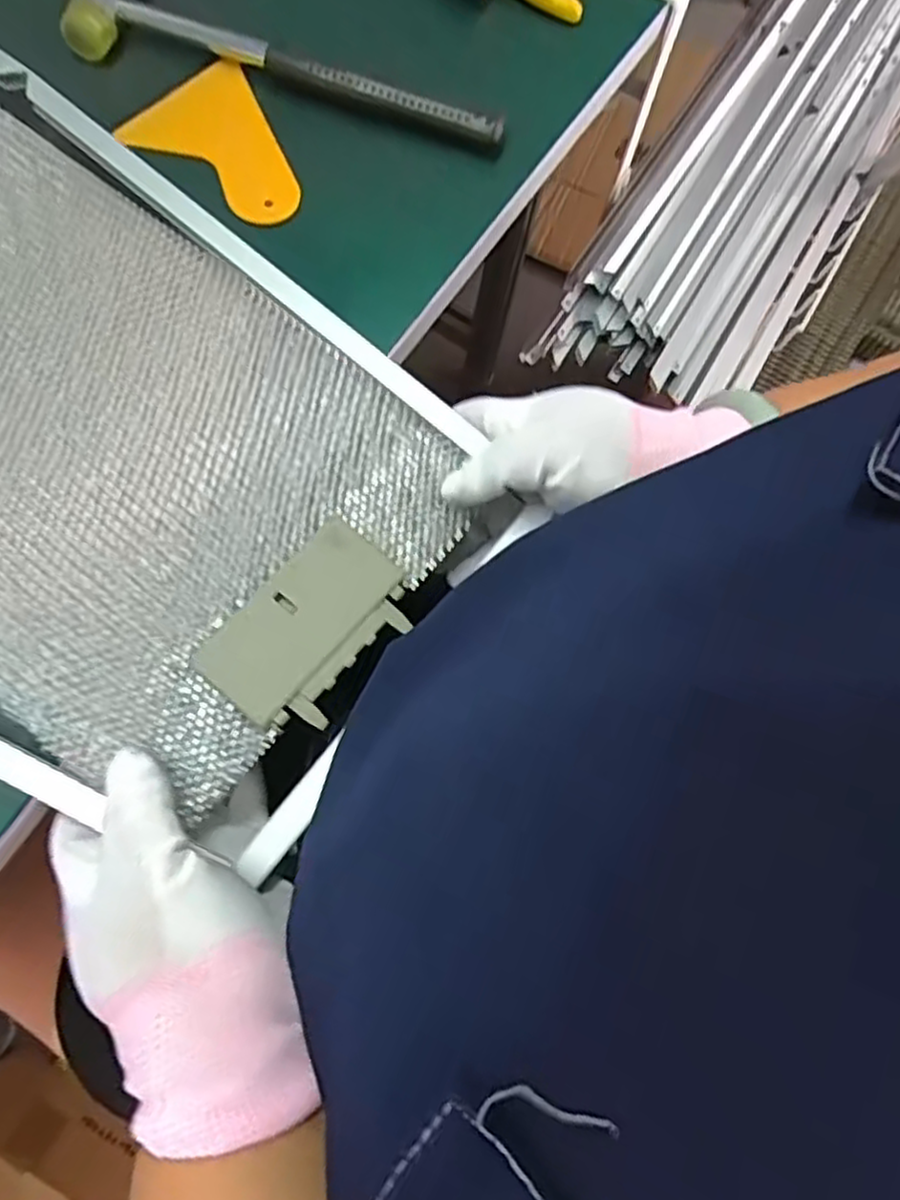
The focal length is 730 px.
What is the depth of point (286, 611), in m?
0.294
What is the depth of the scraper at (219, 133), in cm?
39.6
